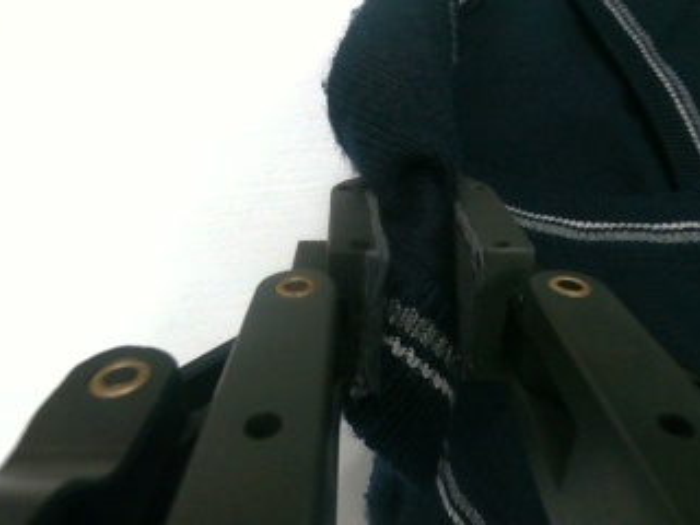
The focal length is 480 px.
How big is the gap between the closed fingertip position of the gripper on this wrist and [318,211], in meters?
0.077

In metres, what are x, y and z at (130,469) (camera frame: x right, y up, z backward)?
(-0.025, -0.023, -0.054)

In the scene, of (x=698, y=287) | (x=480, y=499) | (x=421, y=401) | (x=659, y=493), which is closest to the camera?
(x=659, y=493)

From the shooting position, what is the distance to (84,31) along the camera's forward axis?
8.51 inches

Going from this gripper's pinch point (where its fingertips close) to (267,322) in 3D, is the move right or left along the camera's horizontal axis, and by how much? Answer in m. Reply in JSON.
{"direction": "left", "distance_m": 0.023}

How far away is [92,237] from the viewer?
17.6 centimetres

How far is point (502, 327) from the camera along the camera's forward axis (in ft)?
0.299

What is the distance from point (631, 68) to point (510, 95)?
0.055 m

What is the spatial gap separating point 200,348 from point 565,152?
15.0 cm

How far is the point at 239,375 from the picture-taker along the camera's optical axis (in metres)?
0.063

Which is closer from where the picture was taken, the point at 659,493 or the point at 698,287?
the point at 659,493

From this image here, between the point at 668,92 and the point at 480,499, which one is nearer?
the point at 480,499

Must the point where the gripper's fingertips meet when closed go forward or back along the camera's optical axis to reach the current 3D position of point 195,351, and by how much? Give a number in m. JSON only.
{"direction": "forward", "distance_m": 0.052}

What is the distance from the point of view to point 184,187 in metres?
0.184

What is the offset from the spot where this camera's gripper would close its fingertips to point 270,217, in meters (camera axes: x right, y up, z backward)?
(-0.040, 0.012, -0.072)

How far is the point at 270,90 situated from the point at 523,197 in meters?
0.114

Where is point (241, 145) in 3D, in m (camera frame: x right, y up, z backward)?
(-0.043, 0.047, -0.192)

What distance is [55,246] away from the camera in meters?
0.175

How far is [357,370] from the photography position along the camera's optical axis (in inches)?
3.66

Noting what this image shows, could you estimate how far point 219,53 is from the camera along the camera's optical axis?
0.211 m

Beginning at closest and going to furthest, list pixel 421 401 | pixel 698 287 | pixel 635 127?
pixel 421 401 < pixel 698 287 < pixel 635 127

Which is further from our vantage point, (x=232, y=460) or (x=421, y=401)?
(x=421, y=401)

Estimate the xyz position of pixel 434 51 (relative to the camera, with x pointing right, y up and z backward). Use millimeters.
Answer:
(21, 52, -116)

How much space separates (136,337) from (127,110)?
0.320ft

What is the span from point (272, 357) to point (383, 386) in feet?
0.118

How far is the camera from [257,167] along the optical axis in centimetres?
18.8

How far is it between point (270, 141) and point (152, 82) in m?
0.060
